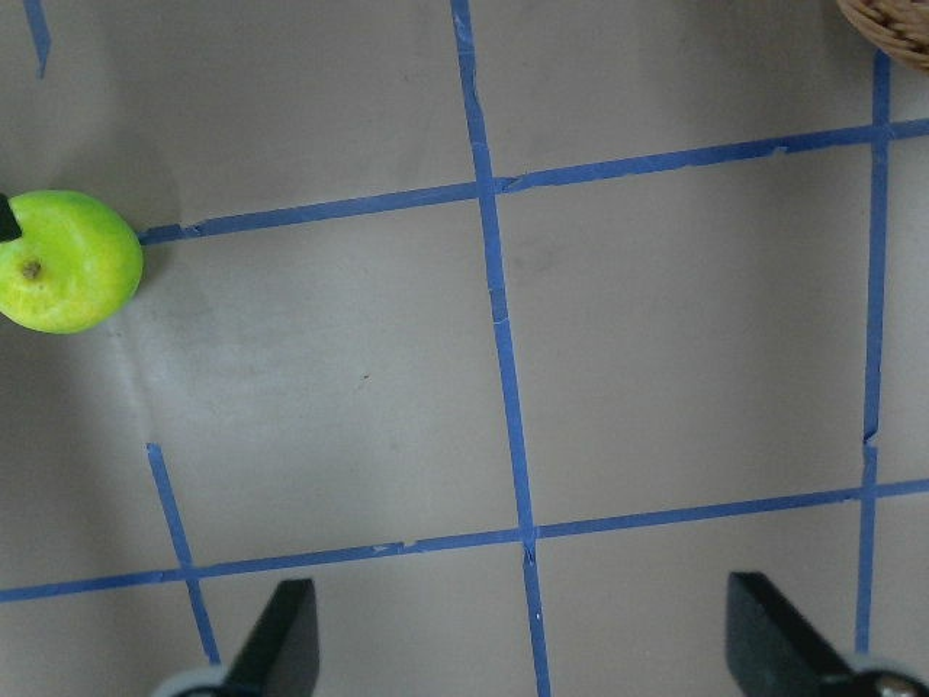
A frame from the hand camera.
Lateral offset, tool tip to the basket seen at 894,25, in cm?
Right by 18.9 cm
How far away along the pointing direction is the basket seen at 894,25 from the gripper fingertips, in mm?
About 179 mm
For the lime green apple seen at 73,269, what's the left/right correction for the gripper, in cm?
Left by 22.4 cm
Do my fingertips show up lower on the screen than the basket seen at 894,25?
Yes
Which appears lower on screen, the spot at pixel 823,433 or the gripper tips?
The gripper tips
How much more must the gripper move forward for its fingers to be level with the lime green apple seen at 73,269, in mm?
About 211 mm
